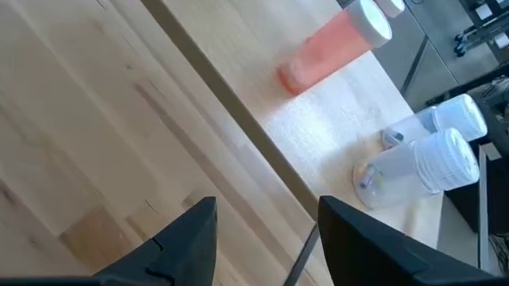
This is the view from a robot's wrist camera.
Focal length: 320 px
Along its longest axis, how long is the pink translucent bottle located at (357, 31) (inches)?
2.6
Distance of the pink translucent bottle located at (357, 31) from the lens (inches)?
6.5
